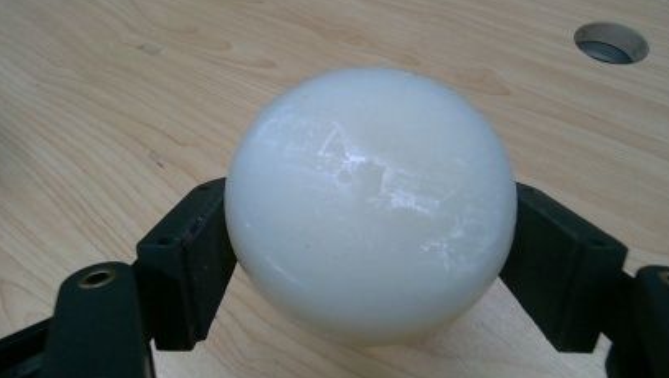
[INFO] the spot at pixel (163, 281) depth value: 6.7 cm.
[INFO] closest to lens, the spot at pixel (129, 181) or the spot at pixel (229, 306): The spot at pixel (229, 306).
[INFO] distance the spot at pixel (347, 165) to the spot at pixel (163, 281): 4.2 cm.
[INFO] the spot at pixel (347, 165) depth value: 7.2 cm.
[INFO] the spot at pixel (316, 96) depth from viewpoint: 7.9 cm.
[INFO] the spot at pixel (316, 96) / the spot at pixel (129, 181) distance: 20.3 cm.
